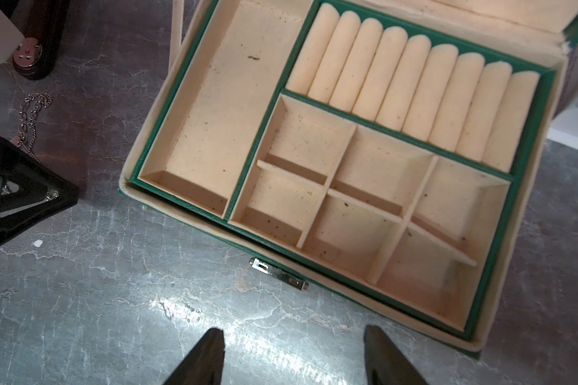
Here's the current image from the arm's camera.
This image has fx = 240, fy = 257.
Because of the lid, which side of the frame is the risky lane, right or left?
right
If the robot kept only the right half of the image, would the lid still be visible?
yes
